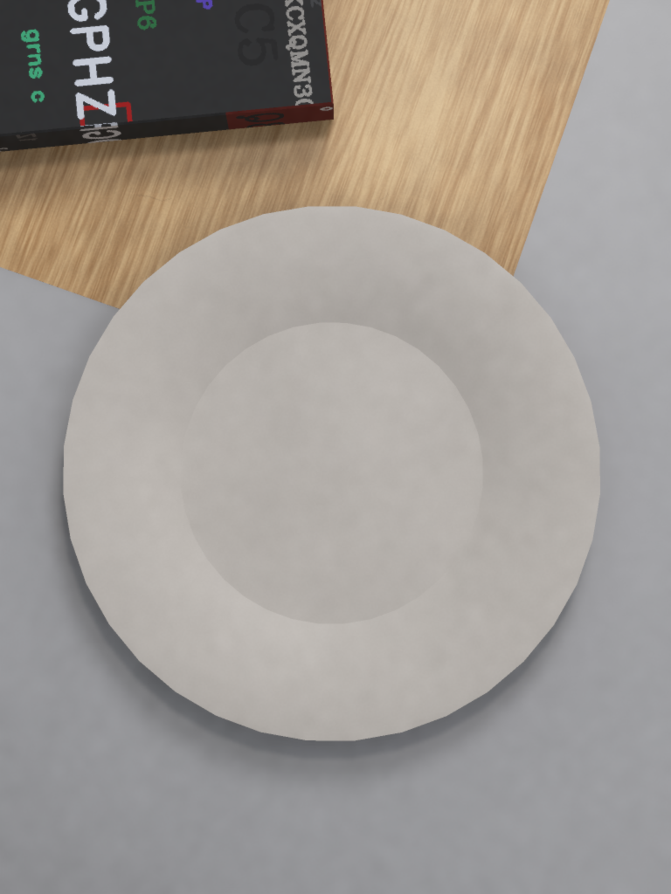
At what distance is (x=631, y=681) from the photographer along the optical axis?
0.74 metres

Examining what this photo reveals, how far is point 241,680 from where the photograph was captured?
73.2 centimetres

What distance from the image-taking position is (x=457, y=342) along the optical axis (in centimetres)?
74.9

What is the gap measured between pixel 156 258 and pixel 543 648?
217mm

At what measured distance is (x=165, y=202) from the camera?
0.76m

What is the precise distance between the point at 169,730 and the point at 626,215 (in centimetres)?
27.2

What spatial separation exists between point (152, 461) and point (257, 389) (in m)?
0.05

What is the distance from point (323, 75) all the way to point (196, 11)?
0.06 meters

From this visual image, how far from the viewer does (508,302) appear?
0.75 metres

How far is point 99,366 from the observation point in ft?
2.44

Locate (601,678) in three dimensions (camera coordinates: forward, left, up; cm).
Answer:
(74.5, -10.4, -9.1)

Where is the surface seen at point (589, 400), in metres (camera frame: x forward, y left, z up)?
(0.741, -0.098, 0.018)

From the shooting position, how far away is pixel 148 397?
0.74 metres

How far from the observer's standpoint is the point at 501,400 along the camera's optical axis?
74.7cm
